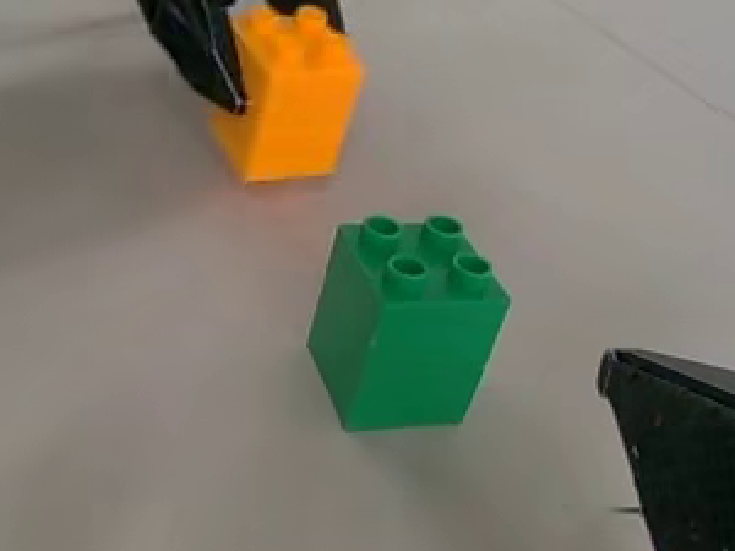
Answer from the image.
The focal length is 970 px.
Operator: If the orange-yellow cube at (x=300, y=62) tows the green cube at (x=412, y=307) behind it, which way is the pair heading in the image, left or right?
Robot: left
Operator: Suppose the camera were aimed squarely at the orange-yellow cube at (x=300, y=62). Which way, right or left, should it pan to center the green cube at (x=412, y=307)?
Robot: right
